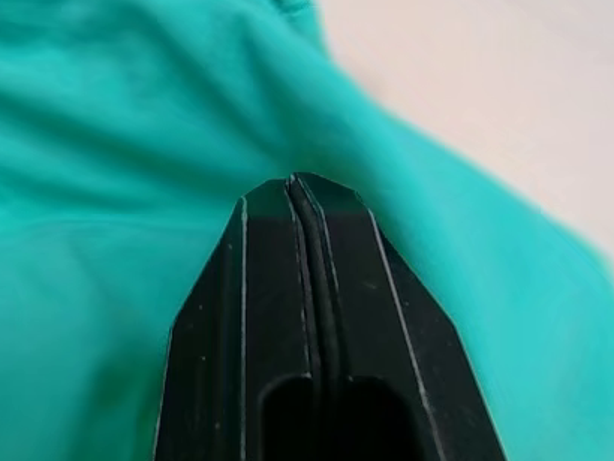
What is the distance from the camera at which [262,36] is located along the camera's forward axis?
0.327 ft

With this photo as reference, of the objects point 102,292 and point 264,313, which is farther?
point 102,292

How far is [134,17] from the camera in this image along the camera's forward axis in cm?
10.9

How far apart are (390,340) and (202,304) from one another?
21 millimetres

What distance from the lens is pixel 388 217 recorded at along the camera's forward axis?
0.087 m

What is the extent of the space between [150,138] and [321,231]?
5.0 cm

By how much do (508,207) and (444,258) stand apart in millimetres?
28

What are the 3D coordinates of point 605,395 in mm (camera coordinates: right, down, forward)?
(47, 26, 99)

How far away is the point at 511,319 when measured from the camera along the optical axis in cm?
9.5

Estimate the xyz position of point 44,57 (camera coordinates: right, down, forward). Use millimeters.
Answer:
(-54, -35, 115)

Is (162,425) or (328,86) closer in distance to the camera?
(162,425)

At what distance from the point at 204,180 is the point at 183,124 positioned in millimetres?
11

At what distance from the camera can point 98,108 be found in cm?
10.9

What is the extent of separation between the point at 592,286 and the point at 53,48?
11.2 cm

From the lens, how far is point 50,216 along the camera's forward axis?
11.0 centimetres

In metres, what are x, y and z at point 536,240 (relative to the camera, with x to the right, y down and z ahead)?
(0.040, 0.001, 0.107)

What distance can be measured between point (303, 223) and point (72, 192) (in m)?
0.058

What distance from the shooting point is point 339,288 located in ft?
0.212

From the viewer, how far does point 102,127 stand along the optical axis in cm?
10.8

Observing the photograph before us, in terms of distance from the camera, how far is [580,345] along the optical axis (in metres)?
0.101
